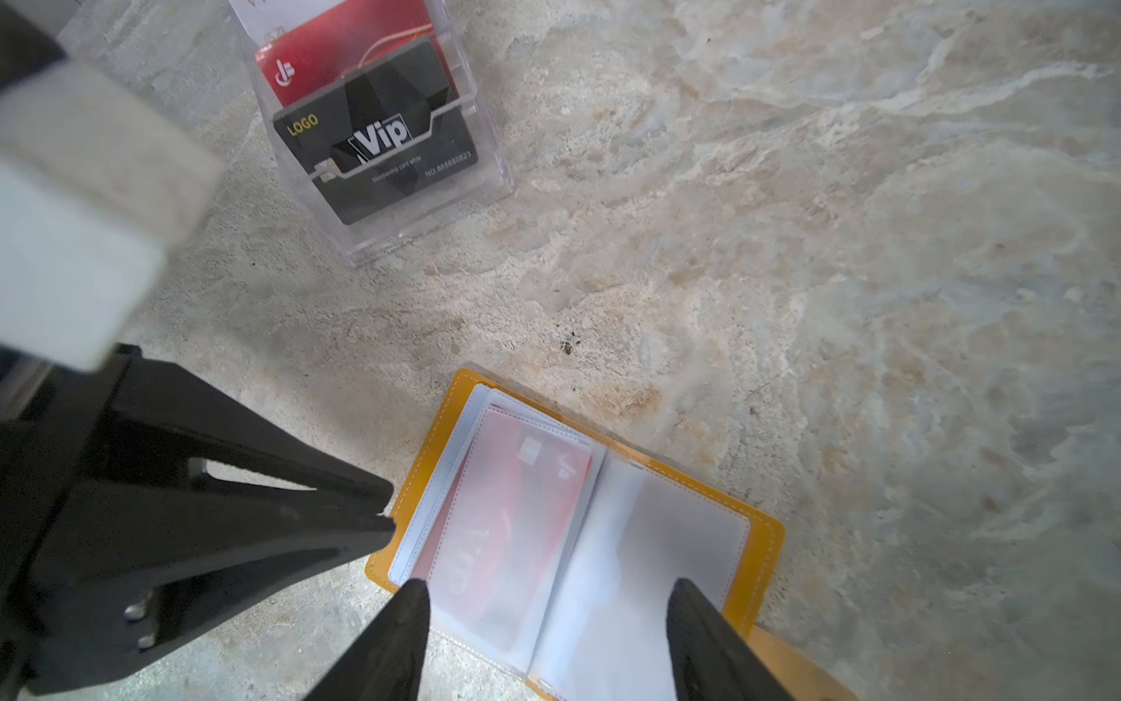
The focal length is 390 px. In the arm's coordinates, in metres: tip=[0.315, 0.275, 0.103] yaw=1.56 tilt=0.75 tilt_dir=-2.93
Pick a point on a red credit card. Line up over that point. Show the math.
Red credit card: at (359, 30)
Where the gripper would land: (573, 552)
Gap right in the picture ≈ -0.090 m
Gap up in the picture ≈ 0.224 m
Picture right, in the arm's axes = (cos(yaw), sin(yaw)) = (cos(1.56), sin(1.56)) = (0.011, 1.000)
Picture up, in the arm's axes = (-sin(yaw), cos(yaw)) = (-1.000, 0.011)
Move = gap right * picture right + gap up * picture up = -0.090 * (0.011, 1.000) + 0.224 * (-1.000, 0.011) = (-0.225, -0.088) m
Goal = tip + move = (0.315, 0.275) + (-0.225, -0.088) = (0.090, 0.187) m
Distance to move = sqrt((-0.225)^2 + (-0.088)^2) = 0.242 m
Lined up to begin with (within 0.02 m)? 0.242 >= 0.02, so no
